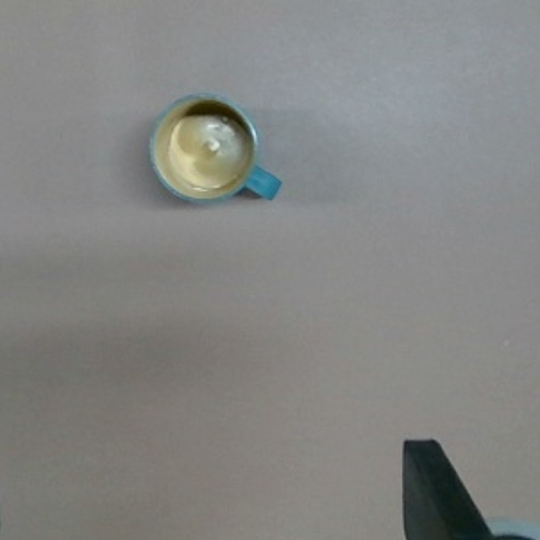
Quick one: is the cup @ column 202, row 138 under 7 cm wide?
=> Nope.
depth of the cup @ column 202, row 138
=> 615 mm.
